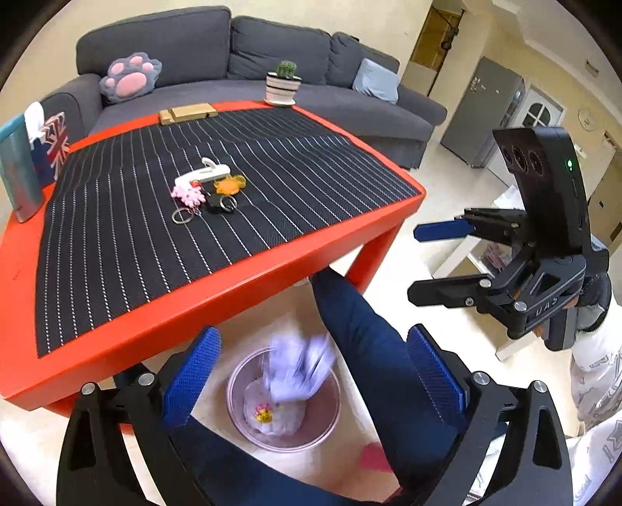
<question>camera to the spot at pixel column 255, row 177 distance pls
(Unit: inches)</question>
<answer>11.7 in</answer>
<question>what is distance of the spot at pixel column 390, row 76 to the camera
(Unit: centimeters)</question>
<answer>128.6 cm</answer>
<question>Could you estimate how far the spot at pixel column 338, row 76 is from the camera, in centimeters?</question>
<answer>120.1 cm</answer>
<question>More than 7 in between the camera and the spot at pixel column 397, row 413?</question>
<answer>yes</answer>
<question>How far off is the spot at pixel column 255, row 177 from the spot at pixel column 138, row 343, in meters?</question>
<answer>0.242 m</answer>
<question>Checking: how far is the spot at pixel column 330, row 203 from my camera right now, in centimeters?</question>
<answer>29.7 cm</answer>
